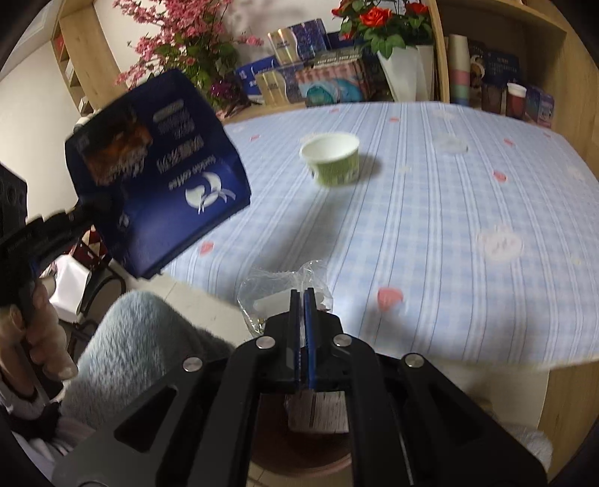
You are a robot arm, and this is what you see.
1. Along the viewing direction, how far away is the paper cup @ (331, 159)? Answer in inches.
The picture puts the paper cup @ (331, 159) at a depth of 11 inches.
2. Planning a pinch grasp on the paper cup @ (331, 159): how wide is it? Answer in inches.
The span of the paper cup @ (331, 159) from edge to edge is 3 inches.
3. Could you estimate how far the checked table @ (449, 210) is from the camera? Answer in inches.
The depth of the checked table @ (449, 210) is 9 inches.
